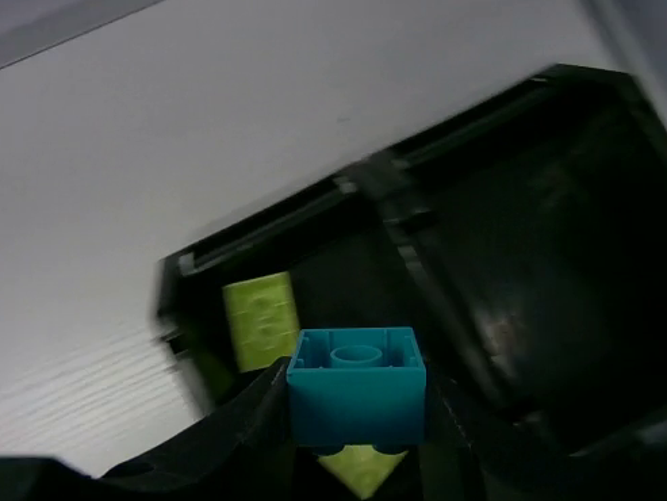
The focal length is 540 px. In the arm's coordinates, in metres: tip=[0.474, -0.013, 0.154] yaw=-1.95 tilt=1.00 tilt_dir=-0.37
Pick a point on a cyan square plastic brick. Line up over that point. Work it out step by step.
Cyan square plastic brick: at (355, 382)
Where the gripper would land: (356, 371)
Offset right in the image ≈ 0.001 m
Offset up in the image ≈ -0.003 m
Image right, in the arm's axes = (cos(yaw), sin(yaw)) = (cos(-1.95), sin(-1.95)) = (-0.370, -0.929)
Image up, in the arm's axes = (-sin(yaw), cos(yaw)) = (0.929, -0.370)
Move = offset right × image right + offset up × image up = 0.001 × (-0.370, -0.929) + (-0.003) × (0.929, -0.370) = (-0.003, 0.000) m
Goal = tip + move = (0.474, -0.013) + (-0.003, 0.000) = (0.471, -0.013) m
Distance to move = √((-0.003)² + 0.000²) = 0.003 m
Lined up before the move (within 0.02 m)? 0.003 < 0.02, so yes
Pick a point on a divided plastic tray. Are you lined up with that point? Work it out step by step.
Divided plastic tray: at (578, 233)
Where the gripper would land: (356, 371)
Offset right in the image ≈ 0.122 m
Offset up in the image ≈ 0.079 m
Image right, in the arm's axes = (cos(yaw), sin(yaw)) = (cos(-1.95), sin(-1.95)) = (-0.370, -0.929)
Image up, in the arm's axes = (-sin(yaw), cos(yaw)) = (0.929, -0.370)
Move = offset right × image right + offset up × image up = 0.122 × (-0.370, -0.929) + 0.079 × (0.929, -0.370) = (0.028, -0.143) m
Goal = tip + move = (0.474, -0.013) + (0.028, -0.143) = (0.502, -0.156) m
Distance to move = √(0.028² + (-0.143)²) = 0.146 m
Lined up (within 0.02 m)? 0.146 ≥ 0.02, so no
